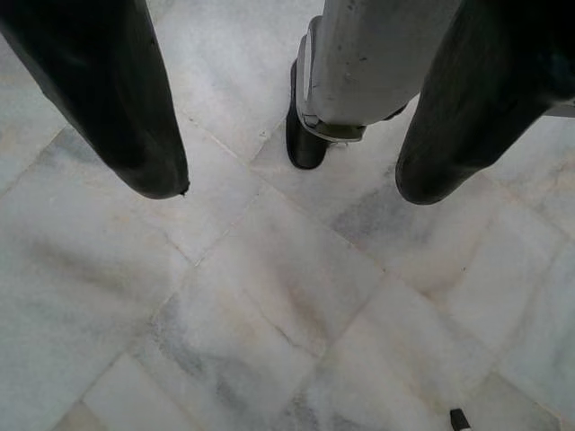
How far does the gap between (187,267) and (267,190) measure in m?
0.20

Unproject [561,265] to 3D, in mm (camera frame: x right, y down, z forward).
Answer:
(523, 82, 676)

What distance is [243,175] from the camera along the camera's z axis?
635 mm

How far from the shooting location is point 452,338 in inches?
25.99

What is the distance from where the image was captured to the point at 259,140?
63.6cm

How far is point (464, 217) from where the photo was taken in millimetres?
662

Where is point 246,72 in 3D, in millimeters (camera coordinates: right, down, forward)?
(-71, -265, 631)

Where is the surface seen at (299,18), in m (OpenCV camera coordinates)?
(0.023, -0.363, 0.635)

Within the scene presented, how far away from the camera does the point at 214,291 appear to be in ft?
2.08

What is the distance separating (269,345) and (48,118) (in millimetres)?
551

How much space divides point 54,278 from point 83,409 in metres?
0.23

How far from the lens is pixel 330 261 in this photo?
2.121 feet

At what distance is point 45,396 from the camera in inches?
24.56

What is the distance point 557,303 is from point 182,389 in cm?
71.5

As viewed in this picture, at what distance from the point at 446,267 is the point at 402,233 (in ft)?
0.34

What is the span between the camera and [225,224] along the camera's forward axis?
634 millimetres

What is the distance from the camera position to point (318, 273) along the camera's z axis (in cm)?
64.5

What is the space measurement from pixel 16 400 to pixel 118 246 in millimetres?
322
